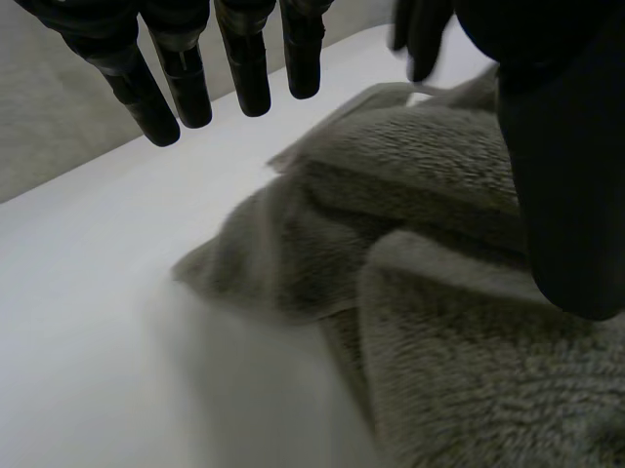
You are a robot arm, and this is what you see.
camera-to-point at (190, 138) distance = 53 cm.
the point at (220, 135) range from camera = 52 cm.
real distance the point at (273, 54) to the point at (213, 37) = 13 cm.
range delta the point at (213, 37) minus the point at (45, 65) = 14 cm.
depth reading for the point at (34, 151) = 54 cm.
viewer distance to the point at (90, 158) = 59 cm.
